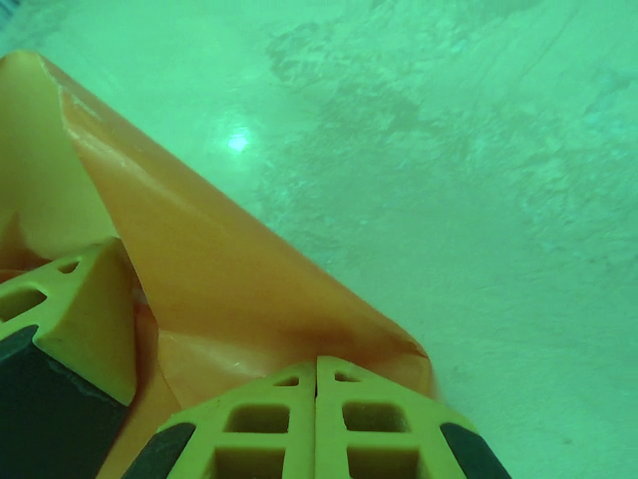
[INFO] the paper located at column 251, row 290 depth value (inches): 4
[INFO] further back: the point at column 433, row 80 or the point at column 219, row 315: point at column 433, row 80
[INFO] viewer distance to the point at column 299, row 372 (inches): 3
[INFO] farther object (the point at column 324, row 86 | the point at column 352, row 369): point at column 324, row 86
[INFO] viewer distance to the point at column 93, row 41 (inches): 19
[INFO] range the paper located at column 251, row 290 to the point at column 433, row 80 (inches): 11
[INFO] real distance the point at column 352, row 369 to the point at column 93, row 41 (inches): 22
